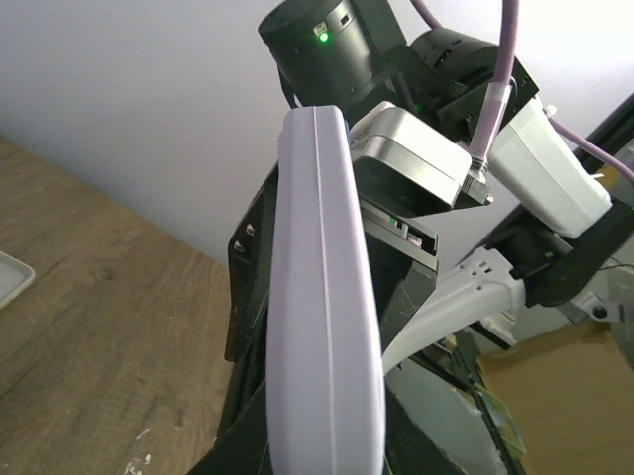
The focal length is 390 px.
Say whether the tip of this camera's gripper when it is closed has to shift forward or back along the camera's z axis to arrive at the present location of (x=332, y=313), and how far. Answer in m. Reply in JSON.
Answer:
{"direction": "back", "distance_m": 0.027}

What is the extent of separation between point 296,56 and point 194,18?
0.45 metres

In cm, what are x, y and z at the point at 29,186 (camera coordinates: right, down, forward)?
(-40.7, -7.6, 53.4)

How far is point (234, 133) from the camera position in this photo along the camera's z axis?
64.3 centimetres

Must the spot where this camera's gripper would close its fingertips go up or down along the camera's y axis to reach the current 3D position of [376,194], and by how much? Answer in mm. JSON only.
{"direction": "up", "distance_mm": 55}

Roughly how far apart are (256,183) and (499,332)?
3.555 feet

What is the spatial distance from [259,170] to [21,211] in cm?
34.1

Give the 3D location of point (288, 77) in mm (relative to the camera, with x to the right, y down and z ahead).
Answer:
(-19, -98, 232)

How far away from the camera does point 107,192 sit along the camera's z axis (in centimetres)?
67.6

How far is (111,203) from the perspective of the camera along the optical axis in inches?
24.36

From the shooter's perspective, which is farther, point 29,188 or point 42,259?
point 29,188

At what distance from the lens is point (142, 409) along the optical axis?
0.40 m

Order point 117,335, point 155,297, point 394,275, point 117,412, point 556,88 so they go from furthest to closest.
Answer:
point 556,88 > point 155,297 > point 117,335 > point 117,412 > point 394,275

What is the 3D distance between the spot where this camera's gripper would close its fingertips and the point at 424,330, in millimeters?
350

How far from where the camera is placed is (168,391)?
430 mm

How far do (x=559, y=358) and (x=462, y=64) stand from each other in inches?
108.78

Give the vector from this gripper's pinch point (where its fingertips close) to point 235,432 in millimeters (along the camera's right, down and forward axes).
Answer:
(-16, 1, -24)

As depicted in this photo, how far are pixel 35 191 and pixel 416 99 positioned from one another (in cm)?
54.1

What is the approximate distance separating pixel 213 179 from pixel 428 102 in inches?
19.58

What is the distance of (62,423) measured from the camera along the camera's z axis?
341 millimetres

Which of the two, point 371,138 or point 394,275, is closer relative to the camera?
point 371,138

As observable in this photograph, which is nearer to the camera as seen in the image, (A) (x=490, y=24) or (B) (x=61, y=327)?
(B) (x=61, y=327)

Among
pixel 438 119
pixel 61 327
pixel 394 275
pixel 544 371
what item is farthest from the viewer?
pixel 544 371

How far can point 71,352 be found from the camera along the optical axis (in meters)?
0.39

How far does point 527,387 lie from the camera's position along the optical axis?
2460 mm

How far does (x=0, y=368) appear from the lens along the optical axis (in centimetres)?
34.3

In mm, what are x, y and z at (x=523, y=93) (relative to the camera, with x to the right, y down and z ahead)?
(136, -99, 259)
